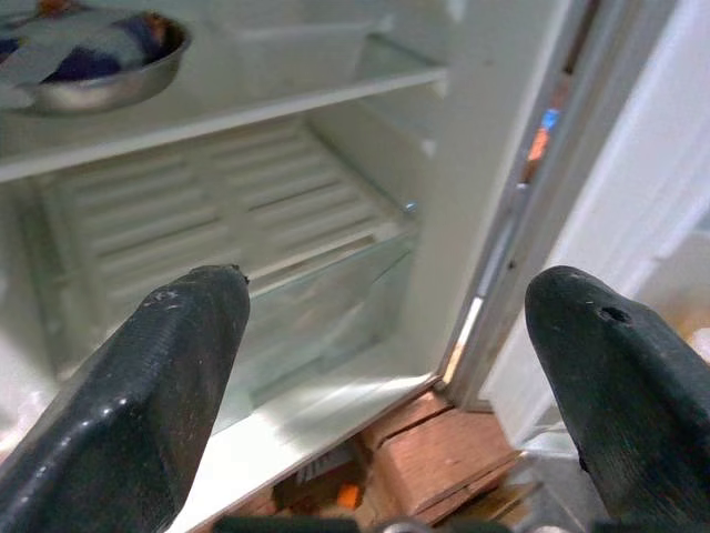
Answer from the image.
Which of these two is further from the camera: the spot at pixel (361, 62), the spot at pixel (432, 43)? spot at pixel (432, 43)
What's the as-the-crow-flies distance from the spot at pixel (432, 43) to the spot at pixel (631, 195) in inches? 8.8
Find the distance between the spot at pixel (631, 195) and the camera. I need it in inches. 13.0
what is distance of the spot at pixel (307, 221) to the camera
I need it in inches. 18.9
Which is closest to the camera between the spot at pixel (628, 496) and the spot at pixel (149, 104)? spot at pixel (628, 496)
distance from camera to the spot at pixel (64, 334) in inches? 14.7
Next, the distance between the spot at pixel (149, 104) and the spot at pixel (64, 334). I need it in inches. 8.2
